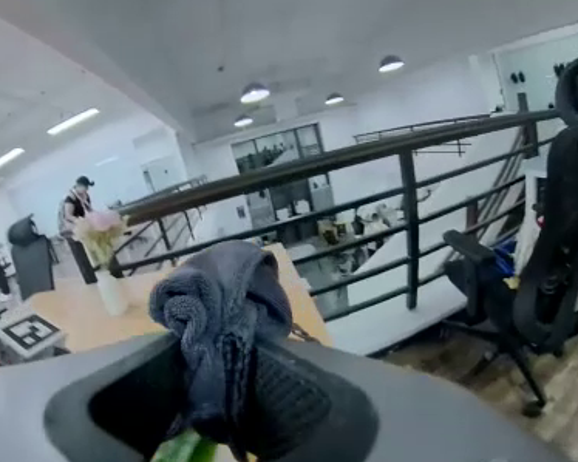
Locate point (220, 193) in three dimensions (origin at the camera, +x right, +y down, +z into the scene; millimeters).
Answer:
(-252, -139, 834)

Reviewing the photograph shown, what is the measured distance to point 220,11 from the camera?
8.494ft

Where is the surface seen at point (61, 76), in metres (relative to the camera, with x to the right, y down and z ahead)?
(-3.561, -2.627, 2.150)

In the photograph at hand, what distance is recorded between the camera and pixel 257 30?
3409mm

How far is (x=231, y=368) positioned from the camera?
0.097 m

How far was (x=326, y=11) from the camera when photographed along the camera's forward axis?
3.336 meters

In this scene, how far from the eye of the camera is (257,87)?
3.564 m

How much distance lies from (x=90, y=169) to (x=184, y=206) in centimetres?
528.1

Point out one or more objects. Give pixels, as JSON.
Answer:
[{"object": "cloth", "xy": [220, 317]}]

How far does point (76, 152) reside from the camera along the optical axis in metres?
3.689

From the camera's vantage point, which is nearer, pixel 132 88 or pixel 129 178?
pixel 132 88

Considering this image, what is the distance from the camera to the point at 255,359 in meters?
0.100

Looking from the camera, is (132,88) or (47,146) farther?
(47,146)

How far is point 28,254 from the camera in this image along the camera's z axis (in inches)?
33.28

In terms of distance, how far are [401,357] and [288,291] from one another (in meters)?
0.944

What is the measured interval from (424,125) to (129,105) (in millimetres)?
6941

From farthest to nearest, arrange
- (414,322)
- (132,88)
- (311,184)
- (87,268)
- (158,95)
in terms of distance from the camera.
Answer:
(311,184), (158,95), (132,88), (414,322), (87,268)

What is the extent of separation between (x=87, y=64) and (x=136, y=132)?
3771mm
